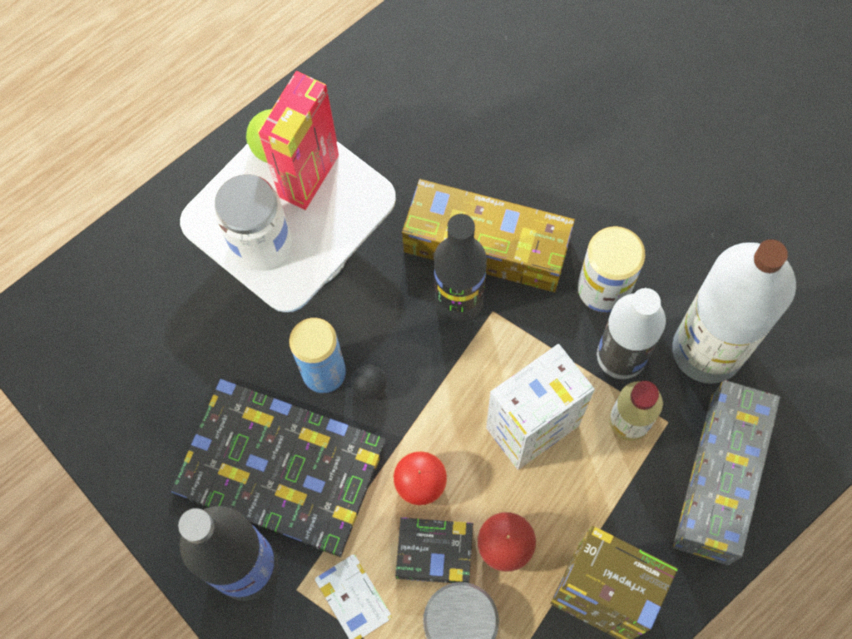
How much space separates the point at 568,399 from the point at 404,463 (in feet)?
0.712

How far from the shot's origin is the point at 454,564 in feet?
4.534

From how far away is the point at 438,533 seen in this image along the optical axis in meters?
1.394

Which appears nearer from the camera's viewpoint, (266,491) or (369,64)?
(266,491)

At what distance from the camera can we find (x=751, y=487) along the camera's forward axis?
136.0cm

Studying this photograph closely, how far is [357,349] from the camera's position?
4.912 feet

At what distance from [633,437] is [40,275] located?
76.5 cm

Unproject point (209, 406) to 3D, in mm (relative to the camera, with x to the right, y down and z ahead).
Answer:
(-260, 104, 1458)

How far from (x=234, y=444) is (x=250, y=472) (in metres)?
0.039

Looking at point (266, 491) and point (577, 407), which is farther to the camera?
point (266, 491)

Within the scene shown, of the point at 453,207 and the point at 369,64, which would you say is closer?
the point at 453,207

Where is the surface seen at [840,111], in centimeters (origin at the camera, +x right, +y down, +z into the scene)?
(54.4, -27.3, 159.1)

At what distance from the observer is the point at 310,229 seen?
143.2 cm

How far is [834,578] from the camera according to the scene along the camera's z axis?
214.8 centimetres

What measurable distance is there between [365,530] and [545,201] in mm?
476

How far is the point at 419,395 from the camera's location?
1.477 metres

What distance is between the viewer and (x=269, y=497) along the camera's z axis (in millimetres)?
1421

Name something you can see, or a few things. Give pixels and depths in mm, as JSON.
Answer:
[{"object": "can", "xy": [610, 268], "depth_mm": 1395}, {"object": "box", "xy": [434, 551], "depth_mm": 1387}]
